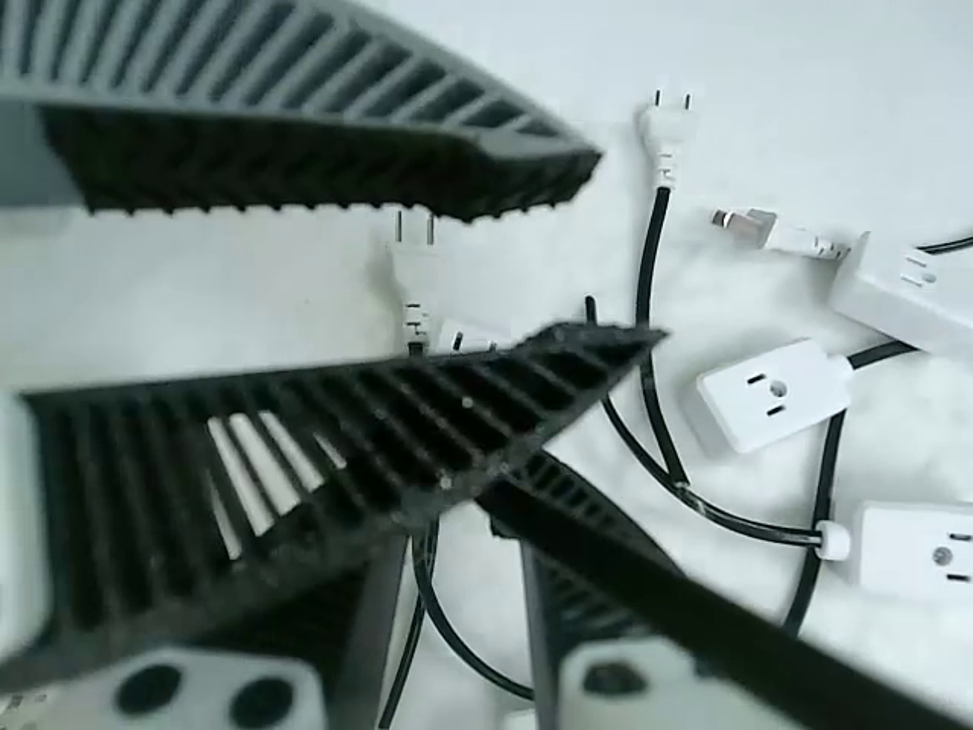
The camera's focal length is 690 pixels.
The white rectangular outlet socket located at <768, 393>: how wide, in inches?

1.1 inches

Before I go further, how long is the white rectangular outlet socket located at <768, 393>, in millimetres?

57 millimetres

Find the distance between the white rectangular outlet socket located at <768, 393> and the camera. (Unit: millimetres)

227 millimetres

